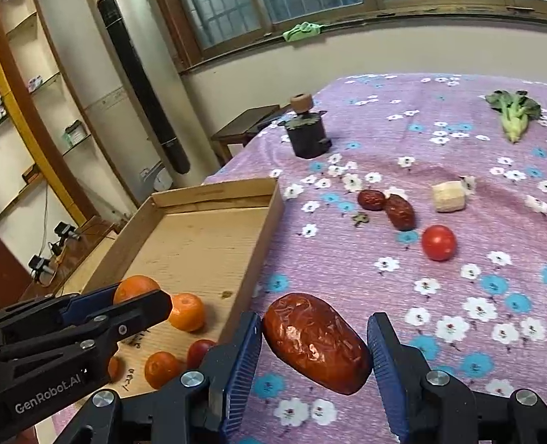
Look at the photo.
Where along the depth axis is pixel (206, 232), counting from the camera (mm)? The depth is 384 millimetres.
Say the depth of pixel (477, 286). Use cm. Its depth is about 20.4 centimetres.
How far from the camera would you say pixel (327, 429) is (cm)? Somewhere near 16.8 centimetres.
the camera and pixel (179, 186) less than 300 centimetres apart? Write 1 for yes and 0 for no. 1
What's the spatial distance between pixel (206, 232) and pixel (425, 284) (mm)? Estimated: 262 millimetres.
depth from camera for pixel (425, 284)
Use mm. It's roughly 225 millimetres from the lens.
